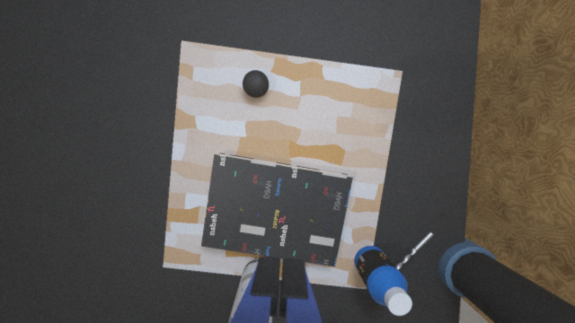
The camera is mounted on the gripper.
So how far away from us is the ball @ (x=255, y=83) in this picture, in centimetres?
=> 36.0
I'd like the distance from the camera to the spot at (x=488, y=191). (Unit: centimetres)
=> 61.8
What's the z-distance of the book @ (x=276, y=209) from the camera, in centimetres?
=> 38.5
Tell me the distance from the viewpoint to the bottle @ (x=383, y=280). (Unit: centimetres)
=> 34.3
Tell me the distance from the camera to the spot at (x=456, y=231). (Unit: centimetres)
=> 43.0
